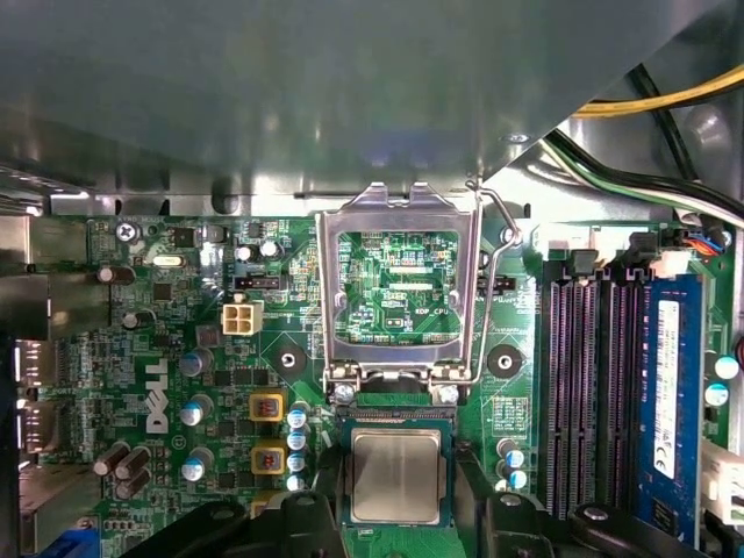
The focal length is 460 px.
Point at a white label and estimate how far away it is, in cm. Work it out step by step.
Pixel: (667, 351)
Endpoints: (664, 474), (669, 301)
Apparent span = √((669 − 664)² + (474 − 301)²) = 173 px
Real span ≈ 5.3 cm
Distance from the camera = focal length × real span ÷ apparent span = 460 × 5.3 ÷ 173 = 14.1 cm
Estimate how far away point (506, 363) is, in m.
0.160
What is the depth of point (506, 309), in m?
0.160
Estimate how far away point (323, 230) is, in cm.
13.4
